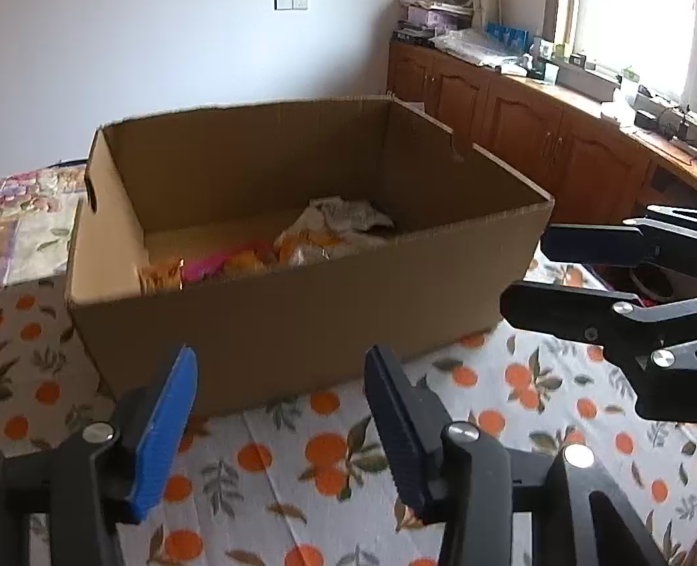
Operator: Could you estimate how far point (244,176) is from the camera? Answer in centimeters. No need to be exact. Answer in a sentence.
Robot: Looking through the camera, point (244,176) is about 39 cm away.
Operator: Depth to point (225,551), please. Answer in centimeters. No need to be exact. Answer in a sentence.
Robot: Point (225,551) is at a depth of 18 cm.
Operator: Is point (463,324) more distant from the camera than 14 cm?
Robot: yep
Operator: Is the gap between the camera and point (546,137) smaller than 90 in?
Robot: yep
